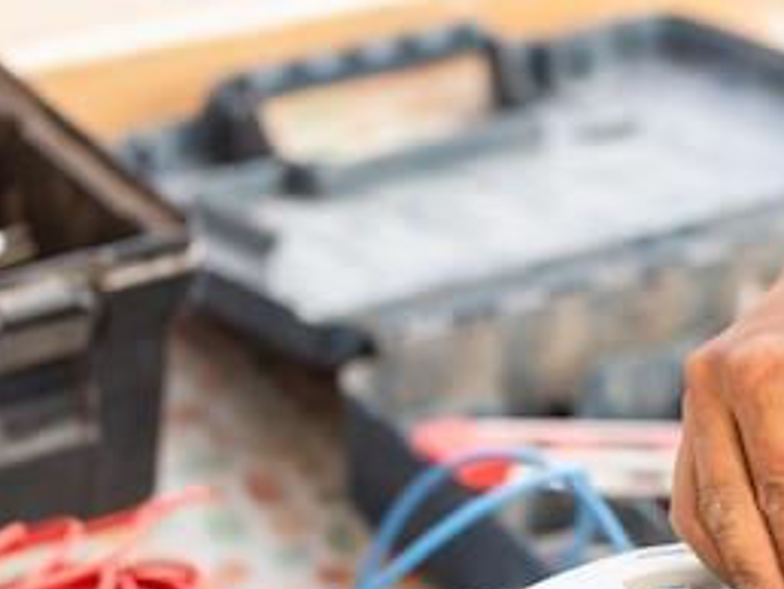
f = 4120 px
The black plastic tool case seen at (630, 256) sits 189 cm from the camera.
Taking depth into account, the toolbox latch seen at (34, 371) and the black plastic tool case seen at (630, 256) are 31 cm apart.
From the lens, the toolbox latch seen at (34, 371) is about 170 cm away.
